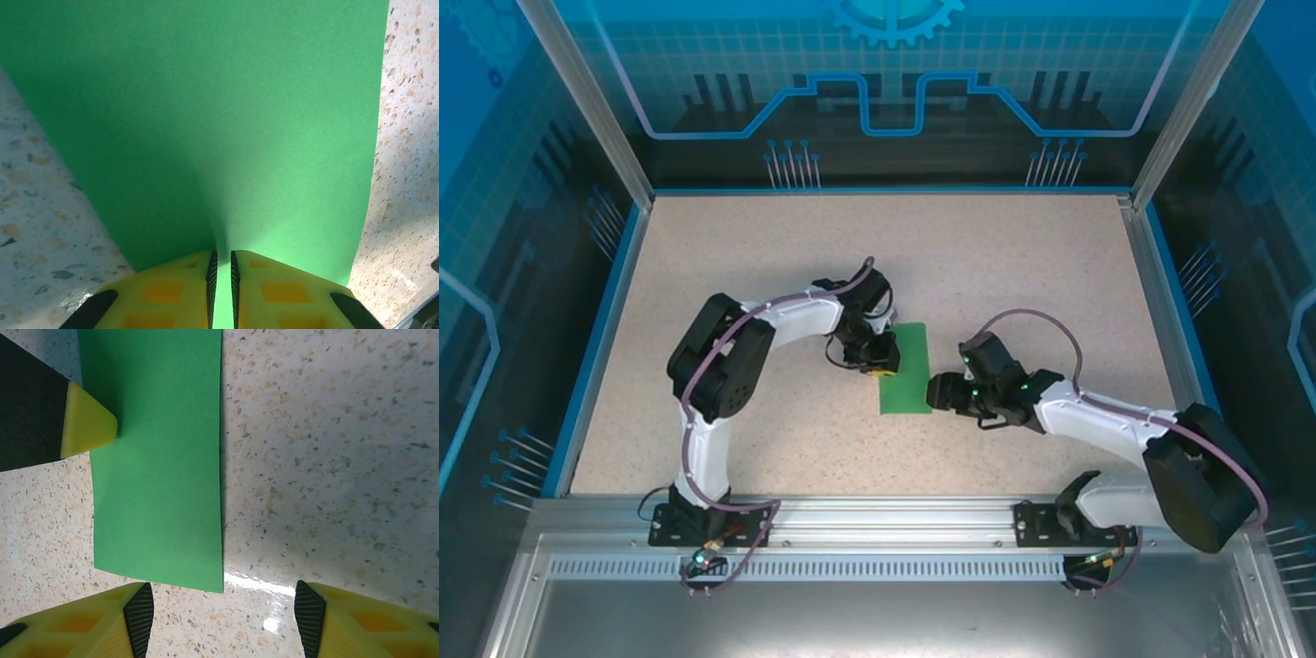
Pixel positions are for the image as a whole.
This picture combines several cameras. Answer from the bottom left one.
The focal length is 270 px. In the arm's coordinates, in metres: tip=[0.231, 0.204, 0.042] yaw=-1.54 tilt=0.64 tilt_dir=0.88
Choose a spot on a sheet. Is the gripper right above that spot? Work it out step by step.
Sheet: pixel (157, 479)
Going straight down, the gripper lands at: (260, 567)
Gap right in the picture ≈ -0.060 m
Gap up in the picture ≈ 0.041 m
Picture right, in the arm's axes = (cos(yaw), sin(yaw)) = (cos(-1.54), sin(-1.54)) = (0.031, -1.000)
Picture up, in the arm's axes = (-sin(yaw), cos(yaw)) = (1.000, 0.031)
Move = gap right × picture right + gap up × picture up = -0.060 × (0.031, -1.000) + 0.041 × (1.000, 0.031) = (0.039, 0.061) m
Target = tip + move = (0.231, 0.204) + (0.039, 0.061) = (0.270, 0.265) m
Length of the move = √(0.039² + 0.061²) = 0.072 m
Lined up (within 0.02 m)? 0.072 ≥ 0.02, so no
